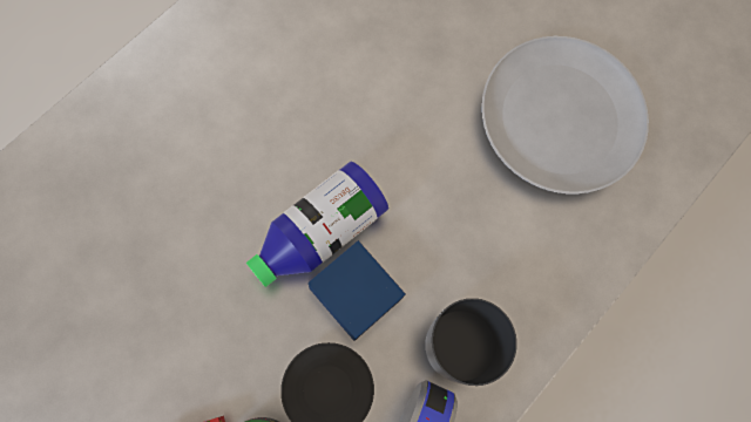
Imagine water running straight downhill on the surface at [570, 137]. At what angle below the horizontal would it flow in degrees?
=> 0
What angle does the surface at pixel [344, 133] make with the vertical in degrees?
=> 90
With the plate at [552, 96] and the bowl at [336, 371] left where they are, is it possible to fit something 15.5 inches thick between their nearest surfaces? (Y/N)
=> N
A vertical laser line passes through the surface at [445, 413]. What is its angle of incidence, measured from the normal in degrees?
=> 31
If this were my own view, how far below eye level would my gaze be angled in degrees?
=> 75
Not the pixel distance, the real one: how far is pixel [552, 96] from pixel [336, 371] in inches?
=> 14.7
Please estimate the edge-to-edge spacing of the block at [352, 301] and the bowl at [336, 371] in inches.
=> 0.4
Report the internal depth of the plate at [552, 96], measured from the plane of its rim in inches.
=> 0.7
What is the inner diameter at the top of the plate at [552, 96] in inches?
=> 6.9
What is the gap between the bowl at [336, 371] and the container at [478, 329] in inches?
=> 2.2
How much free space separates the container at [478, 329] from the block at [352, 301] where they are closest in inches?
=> 1.4
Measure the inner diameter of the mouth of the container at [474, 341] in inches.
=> 2.9
